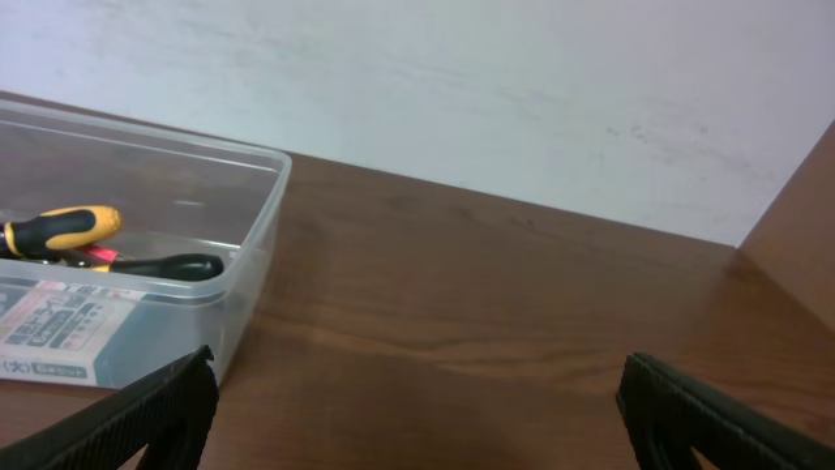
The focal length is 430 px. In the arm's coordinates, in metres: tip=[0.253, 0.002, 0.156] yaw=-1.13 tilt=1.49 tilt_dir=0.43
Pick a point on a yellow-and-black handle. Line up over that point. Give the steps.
Yellow-and-black handle: pixel (68, 227)
Going straight down, the gripper lands: below the picture
Gap right in the picture ≈ -0.235 m
Gap up in the picture ≈ 0.199 m
Picture right, in the arm's axes = (cos(yaw), sin(yaw)) = (cos(-1.13), sin(-1.13)) = (0.427, -0.904)
Picture up, in the arm's axes = (-sin(yaw), cos(yaw)) = (0.904, 0.427)
Move = gap right × picture right + gap up × picture up = -0.235 × (0.427, -0.904) + 0.199 × (0.904, 0.427) = (0.080, 0.297) m
Target = tip + move = (0.253, 0.002) + (0.080, 0.297) = (0.333, 0.299) m
Length of the move = √(0.080² + 0.297²) = 0.308 m
Lined up before moving (within 0.02 m)? 0.308 ≥ 0.02, so no
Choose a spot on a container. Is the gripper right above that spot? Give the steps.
Container: pixel (97, 327)
Going straight down, the gripper lands: below the picture
Gap right in the picture ≈ -0.177 m
Gap up in the picture ≈ 0.132 m
Picture right, in the arm's axes = (cos(yaw), sin(yaw)) = (cos(-1.13), sin(-1.13)) = (0.427, -0.904)
Picture up, in the arm's axes = (-sin(yaw), cos(yaw)) = (0.904, 0.427)
Move = gap right × picture right + gap up × picture up = -0.177 × (0.427, -0.904) + 0.132 × (0.904, 0.427) = (0.044, 0.216) m
Target = tip + move = (0.253, 0.002) + (0.044, 0.216) = (0.297, 0.218) m
Length of the move = √(0.044² + 0.216²) = 0.220 m
Lined up (within 0.02 m)? 0.220 ≥ 0.02, so no
